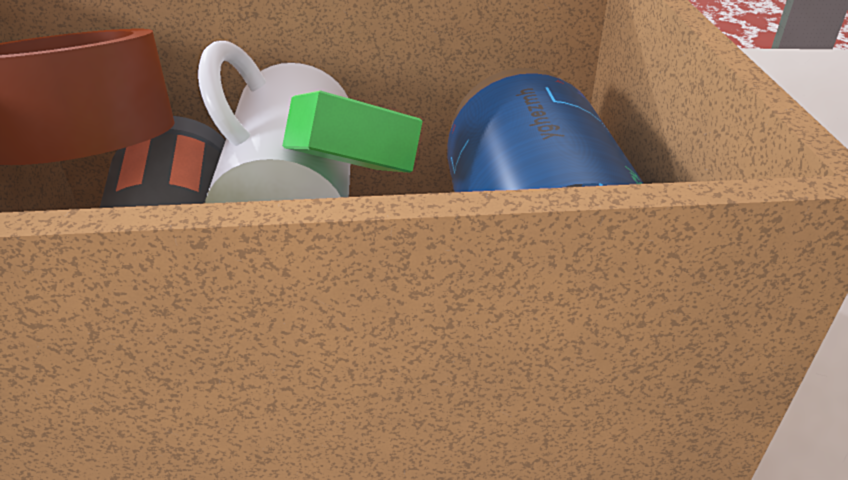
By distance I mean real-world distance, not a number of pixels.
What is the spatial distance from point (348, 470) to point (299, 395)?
49mm

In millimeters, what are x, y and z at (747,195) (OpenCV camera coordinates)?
(94, -13, 194)

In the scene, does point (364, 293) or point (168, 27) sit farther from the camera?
point (168, 27)

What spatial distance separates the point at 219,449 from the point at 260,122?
0.532 feet

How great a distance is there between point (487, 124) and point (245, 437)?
7.19 inches

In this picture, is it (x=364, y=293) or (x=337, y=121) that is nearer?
(x=364, y=293)

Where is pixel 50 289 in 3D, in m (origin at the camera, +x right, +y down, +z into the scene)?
(-0.109, 0.014, 0.196)

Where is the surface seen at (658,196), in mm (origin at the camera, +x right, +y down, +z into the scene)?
(68, -13, 194)

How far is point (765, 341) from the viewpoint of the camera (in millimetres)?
229

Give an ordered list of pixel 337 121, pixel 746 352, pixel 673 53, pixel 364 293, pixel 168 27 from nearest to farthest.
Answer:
pixel 364 293
pixel 746 352
pixel 337 121
pixel 673 53
pixel 168 27

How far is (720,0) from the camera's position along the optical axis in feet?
11.517

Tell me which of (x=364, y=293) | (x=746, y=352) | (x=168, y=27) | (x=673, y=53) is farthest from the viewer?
(x=168, y=27)

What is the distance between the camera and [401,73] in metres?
0.425

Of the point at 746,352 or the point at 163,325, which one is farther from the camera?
the point at 746,352

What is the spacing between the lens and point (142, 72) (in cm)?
32.7

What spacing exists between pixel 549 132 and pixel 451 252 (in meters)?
0.126

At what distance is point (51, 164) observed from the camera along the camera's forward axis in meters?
0.439

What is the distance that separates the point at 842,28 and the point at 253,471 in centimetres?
374.3

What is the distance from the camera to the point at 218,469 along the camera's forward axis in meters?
0.256

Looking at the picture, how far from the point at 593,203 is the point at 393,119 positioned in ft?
0.434

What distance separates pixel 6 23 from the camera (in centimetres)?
39.1

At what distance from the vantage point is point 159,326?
8.17 inches

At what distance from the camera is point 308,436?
9.71 inches
